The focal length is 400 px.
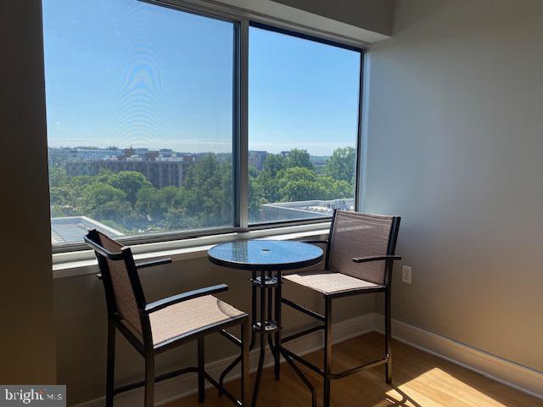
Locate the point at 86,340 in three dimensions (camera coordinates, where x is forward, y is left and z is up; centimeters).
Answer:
(182, 84, -62)

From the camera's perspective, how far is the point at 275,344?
221cm

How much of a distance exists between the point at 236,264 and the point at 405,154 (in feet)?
5.17

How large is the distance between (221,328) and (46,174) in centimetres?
87

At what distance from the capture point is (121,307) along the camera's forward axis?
1.64 metres

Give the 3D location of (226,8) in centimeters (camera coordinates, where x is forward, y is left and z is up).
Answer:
(224, 25, 109)

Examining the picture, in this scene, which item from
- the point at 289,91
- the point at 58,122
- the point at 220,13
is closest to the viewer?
the point at 58,122

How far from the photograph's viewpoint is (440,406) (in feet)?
6.75

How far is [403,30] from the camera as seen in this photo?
2.73m

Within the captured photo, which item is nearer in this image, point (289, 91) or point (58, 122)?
point (58, 122)

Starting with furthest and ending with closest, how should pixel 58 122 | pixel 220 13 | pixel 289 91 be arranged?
1. pixel 289 91
2. pixel 220 13
3. pixel 58 122

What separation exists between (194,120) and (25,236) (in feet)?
3.82

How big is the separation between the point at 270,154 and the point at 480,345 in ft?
5.68

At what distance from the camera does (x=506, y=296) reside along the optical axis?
2.26 metres

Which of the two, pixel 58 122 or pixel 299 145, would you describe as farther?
pixel 299 145

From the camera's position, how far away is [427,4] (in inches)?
101

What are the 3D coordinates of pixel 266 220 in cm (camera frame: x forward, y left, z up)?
(264, 3, -11)

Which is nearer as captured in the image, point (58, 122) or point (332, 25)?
point (58, 122)

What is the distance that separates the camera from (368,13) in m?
2.64

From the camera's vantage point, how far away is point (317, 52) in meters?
2.78

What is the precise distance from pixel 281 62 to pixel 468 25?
1.13 metres

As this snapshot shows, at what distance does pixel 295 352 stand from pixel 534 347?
52.7 inches

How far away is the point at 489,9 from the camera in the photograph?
7.45ft
